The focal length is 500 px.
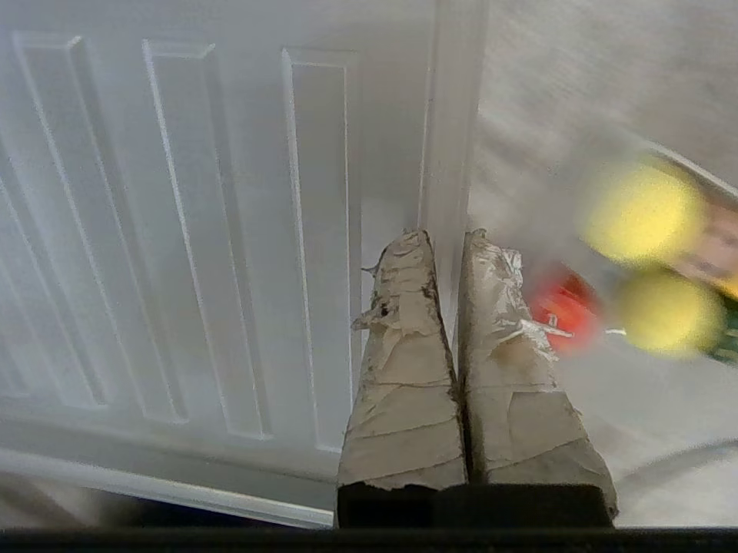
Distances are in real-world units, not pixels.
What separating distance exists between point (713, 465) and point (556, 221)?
395 mm

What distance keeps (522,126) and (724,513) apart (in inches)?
22.95

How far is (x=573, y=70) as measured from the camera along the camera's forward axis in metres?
0.29

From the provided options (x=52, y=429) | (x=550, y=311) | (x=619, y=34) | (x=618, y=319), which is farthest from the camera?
(x=52, y=429)

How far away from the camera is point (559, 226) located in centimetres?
34.3

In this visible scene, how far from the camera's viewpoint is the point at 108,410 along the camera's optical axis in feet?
1.39

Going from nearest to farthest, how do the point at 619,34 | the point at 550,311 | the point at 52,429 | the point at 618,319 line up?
the point at 619,34 → the point at 550,311 → the point at 618,319 → the point at 52,429

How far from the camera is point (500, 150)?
313 mm

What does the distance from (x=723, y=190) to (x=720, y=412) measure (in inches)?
9.93

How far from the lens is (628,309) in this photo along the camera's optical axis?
1.151ft

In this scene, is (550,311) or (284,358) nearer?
(550,311)

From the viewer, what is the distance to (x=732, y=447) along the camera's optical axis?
0.50 meters

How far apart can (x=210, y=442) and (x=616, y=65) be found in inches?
16.87

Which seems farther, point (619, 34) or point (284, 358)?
point (284, 358)

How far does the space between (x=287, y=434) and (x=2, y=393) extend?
22.6cm

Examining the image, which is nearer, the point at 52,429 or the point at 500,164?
the point at 500,164

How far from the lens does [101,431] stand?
0.44 m

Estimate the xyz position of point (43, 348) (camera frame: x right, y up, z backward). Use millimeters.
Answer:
(-235, -52, -369)

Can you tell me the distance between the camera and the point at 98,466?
425 millimetres

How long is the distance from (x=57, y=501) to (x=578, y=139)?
567 millimetres

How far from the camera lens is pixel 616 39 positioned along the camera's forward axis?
279 millimetres

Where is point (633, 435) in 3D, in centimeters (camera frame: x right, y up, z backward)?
(26.7, -16.1, -47.9)

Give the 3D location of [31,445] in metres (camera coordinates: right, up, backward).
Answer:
(-0.280, -0.140, -0.424)
